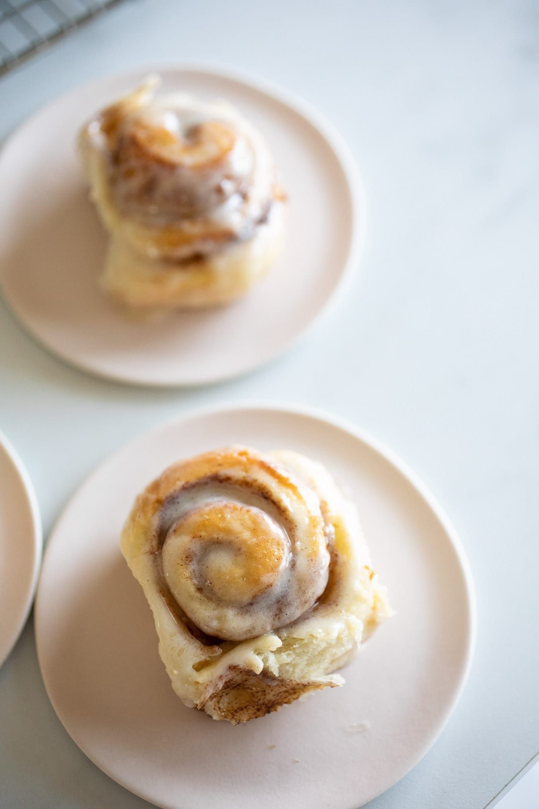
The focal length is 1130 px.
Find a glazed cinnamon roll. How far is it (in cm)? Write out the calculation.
Location: (252, 578)
Opposite edges: (211, 454), (291, 701)
Span in pixels = √((291 - 211)² + (701 - 454)²) = 260 px
Real span ≈ 9.2 cm
Depth = focal length × real span / span in pixels = 1130 × 9.2 / 260 = 40.0 cm
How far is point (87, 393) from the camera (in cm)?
48.4
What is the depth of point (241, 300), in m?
0.498
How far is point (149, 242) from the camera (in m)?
0.463
